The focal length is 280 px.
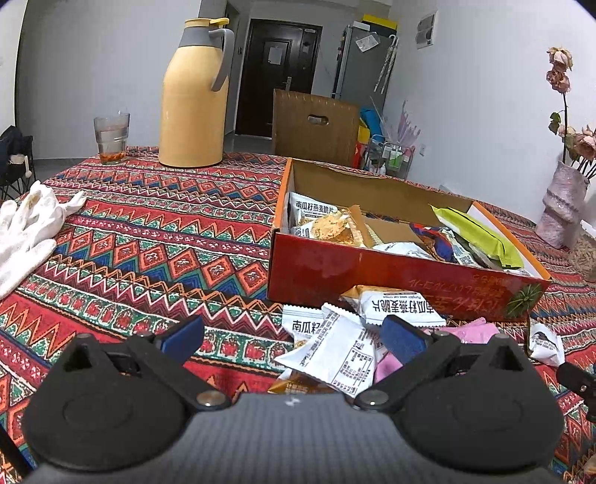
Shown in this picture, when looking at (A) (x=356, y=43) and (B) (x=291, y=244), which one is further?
(A) (x=356, y=43)

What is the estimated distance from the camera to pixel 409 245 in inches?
10.93

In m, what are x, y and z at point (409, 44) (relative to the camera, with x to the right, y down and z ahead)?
(1.089, -1.927, 1.930)

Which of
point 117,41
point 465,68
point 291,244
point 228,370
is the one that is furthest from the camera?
point 117,41

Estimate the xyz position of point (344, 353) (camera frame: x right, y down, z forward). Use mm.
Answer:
(30, 63, 158)

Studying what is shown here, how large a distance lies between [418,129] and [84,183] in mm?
2118

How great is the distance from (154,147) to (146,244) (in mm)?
453

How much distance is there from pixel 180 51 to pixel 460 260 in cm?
57.4

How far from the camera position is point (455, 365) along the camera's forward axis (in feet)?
0.265

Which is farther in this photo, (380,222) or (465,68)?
(465,68)

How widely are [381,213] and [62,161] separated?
380.8 cm

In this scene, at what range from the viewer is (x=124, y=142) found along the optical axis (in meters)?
0.498

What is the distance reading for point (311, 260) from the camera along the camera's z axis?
0.212 meters

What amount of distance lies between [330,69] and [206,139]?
4.452 meters

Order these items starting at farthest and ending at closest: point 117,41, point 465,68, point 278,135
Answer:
point 117,41 > point 465,68 > point 278,135

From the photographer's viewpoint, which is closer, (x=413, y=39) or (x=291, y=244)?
(x=291, y=244)

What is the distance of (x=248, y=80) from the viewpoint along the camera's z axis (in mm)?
4041

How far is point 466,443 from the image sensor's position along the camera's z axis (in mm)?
37

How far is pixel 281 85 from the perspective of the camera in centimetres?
410.6

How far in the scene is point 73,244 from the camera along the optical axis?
0.825 feet

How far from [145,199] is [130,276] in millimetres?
181

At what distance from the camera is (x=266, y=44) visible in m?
3.696

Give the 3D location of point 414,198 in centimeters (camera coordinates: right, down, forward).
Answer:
(19.2, -8.0, 41.3)
